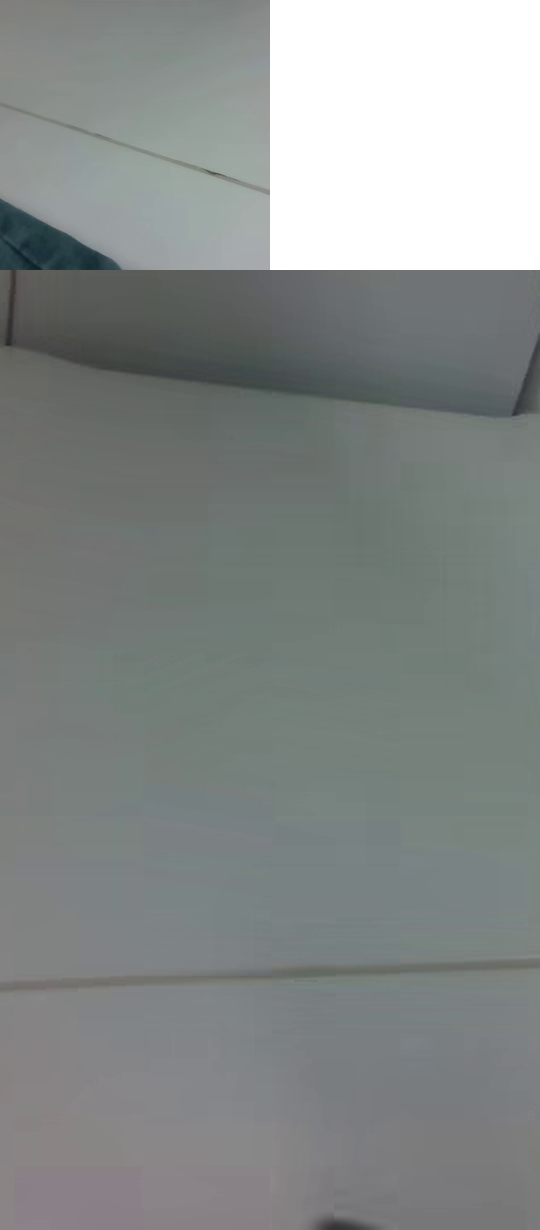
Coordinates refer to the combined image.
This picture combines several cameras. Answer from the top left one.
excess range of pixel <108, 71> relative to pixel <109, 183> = 16 centimetres.
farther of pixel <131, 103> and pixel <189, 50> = Pixel <189, 50>.
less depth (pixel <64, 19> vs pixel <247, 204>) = Pixel <247, 204>.
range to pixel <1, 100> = 55 centimetres.
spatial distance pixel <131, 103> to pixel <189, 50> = 12 centimetres.
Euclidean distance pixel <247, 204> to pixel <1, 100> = 28 centimetres.
